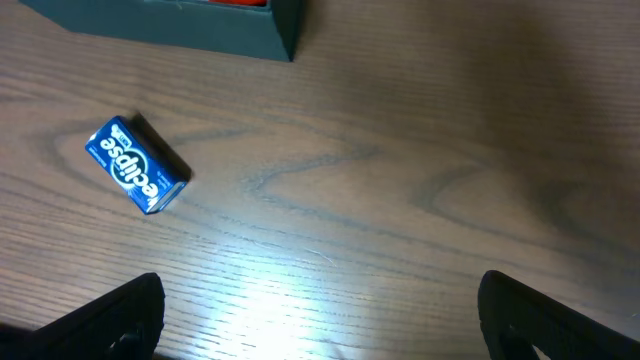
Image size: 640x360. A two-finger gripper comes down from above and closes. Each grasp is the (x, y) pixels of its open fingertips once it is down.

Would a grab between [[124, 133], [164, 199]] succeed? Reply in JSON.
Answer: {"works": false, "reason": "too_narrow"}

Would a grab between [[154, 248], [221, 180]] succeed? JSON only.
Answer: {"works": false, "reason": "misses"}

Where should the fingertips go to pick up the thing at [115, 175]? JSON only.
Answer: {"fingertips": [[119, 189], [168, 141]]}

